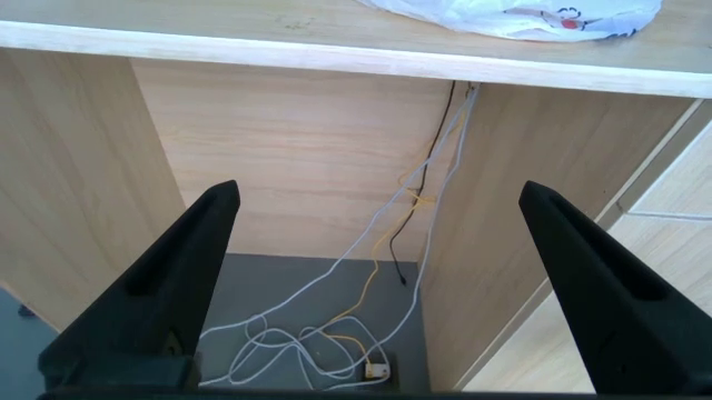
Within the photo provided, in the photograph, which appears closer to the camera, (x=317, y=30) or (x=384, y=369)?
(x=317, y=30)

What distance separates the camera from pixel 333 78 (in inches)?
31.62

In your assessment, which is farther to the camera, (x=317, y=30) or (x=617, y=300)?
(x=317, y=30)

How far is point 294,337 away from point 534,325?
2.316 ft

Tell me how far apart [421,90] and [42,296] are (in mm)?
789

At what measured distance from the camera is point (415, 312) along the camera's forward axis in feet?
3.805

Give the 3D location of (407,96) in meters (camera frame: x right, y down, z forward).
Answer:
(0.109, -0.260, 0.827)

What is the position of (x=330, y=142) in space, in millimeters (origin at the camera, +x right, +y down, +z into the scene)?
(-67, -175, 924)

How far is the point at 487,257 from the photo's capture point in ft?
2.350

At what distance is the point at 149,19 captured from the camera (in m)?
0.275

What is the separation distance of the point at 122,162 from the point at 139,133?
0.089 m

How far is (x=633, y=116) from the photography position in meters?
0.387

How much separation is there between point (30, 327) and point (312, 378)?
2.589 ft

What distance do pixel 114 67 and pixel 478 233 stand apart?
79.1 cm

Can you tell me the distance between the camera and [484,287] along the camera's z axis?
2.387 feet

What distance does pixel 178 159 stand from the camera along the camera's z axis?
0.965 meters

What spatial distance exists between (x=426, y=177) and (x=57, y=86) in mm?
774

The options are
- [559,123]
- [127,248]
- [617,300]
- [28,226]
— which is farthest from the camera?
[127,248]

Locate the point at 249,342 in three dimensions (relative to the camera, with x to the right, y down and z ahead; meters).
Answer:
(-0.307, 0.363, 1.075)

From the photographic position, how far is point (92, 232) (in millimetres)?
710

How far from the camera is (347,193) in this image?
1048 mm

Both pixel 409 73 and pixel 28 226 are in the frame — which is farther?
pixel 28 226

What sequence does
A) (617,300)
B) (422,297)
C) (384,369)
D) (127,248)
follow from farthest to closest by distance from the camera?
(422,297)
(384,369)
(127,248)
(617,300)
